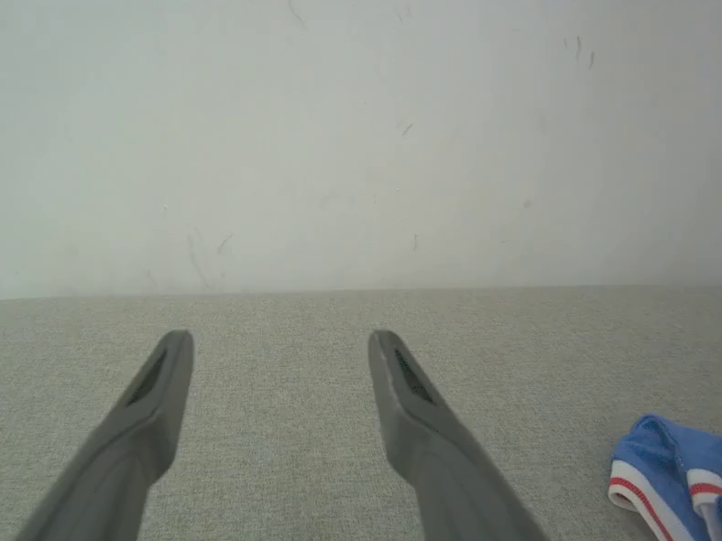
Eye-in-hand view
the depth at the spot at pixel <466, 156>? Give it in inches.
20
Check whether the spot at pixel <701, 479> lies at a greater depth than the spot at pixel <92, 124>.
No.
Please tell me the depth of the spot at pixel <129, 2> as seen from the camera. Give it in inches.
15
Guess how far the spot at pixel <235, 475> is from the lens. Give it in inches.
8
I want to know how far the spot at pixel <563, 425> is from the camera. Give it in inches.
10
